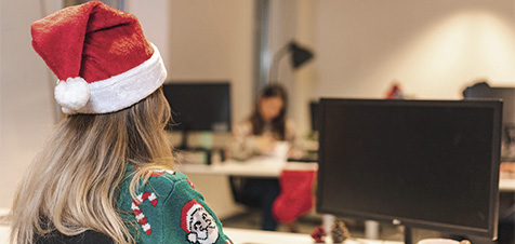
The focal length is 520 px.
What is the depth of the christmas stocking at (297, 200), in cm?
287.7
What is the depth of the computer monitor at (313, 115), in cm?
391.6
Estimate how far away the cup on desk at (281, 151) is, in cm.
384.2
